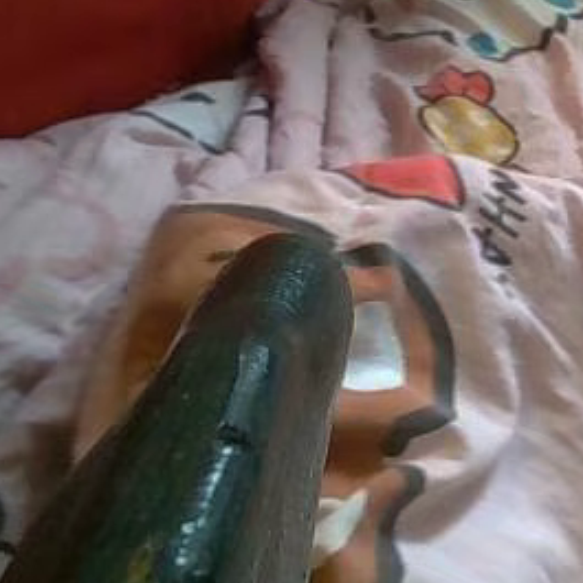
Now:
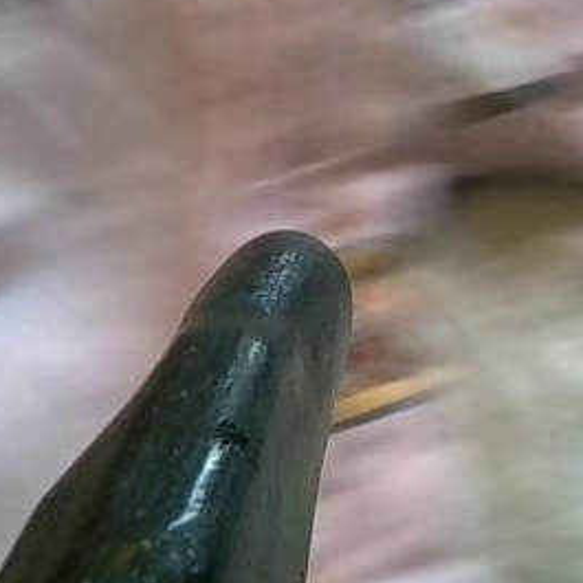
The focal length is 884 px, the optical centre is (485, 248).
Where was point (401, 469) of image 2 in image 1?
out of view
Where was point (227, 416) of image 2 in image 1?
on the gripper
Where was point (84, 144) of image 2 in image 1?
[561, 381]
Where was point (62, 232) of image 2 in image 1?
[549, 455]
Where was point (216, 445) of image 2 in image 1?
on the gripper
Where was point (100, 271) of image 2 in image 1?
[572, 489]
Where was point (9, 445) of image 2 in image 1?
out of view
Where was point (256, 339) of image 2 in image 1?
on the gripper
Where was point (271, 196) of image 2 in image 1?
out of view
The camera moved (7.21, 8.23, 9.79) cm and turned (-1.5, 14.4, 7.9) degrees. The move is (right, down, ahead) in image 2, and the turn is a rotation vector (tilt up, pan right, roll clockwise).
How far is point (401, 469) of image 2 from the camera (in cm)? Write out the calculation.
In image 1: out of view, so can't triangulate
Depth by eye ≈ 25.3 cm
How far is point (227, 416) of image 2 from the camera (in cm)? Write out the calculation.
In image 1: it moves with the camera, so can't triangulate
Depth by eye ≈ 6.6 cm
